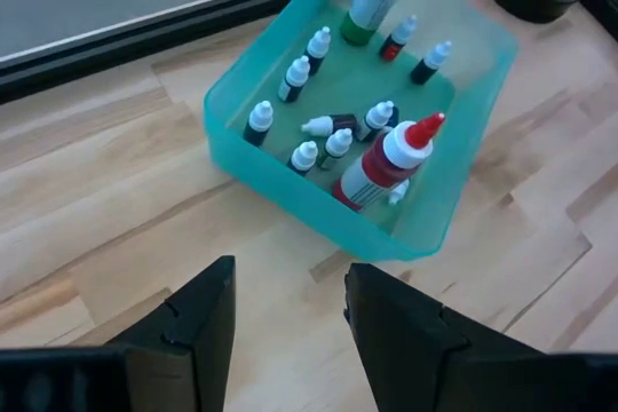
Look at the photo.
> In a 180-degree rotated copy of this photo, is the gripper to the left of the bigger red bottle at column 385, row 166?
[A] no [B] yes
A
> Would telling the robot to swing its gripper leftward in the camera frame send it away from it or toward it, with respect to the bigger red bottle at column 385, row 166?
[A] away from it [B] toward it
A
